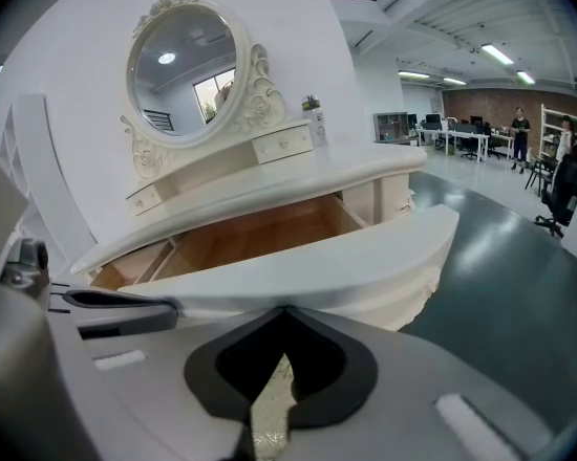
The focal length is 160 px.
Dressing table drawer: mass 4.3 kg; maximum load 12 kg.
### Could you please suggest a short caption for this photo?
White vanity in an open office

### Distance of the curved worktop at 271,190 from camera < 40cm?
Yes.

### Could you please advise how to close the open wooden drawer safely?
Push its front gently and evenly until it slides shut, keeping fingers and gripper jaws clear of the gap.

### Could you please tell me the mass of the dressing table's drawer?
4.3 kg

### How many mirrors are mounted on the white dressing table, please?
There is one mirror on the dressing table.

